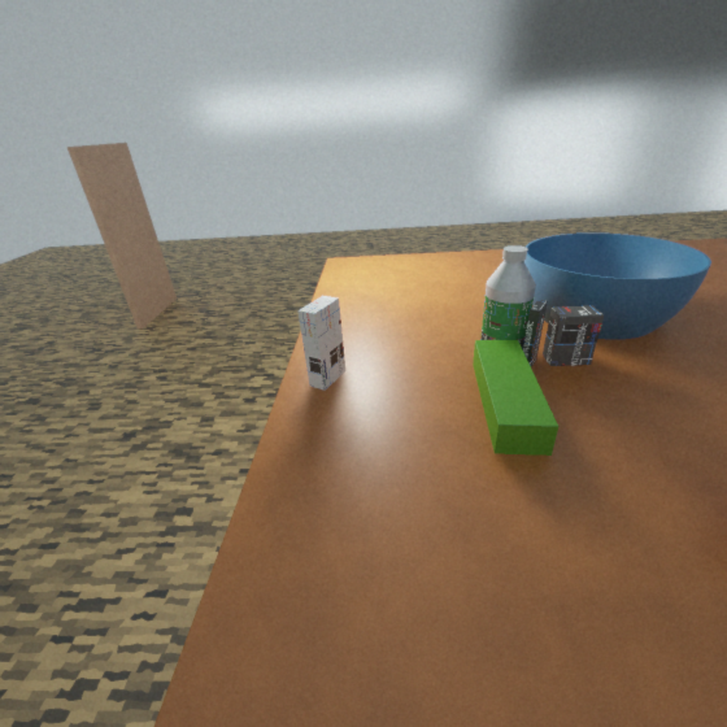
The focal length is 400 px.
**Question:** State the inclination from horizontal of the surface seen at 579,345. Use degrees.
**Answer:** about 90°

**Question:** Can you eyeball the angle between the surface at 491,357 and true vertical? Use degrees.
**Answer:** about 90°

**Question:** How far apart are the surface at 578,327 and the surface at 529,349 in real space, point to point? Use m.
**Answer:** about 0.070 meters

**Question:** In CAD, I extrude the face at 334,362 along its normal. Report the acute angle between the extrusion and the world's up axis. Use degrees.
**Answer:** about 90°

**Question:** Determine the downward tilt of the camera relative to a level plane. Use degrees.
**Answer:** about 31°

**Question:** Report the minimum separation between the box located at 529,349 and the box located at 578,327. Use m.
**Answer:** about 0.012 meters

